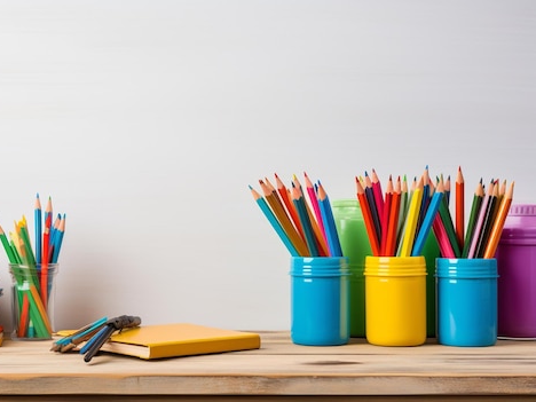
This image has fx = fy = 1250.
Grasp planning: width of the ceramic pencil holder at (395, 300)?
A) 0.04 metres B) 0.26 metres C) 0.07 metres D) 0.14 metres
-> C
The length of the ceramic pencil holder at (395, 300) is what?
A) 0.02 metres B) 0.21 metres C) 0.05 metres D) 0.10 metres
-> D
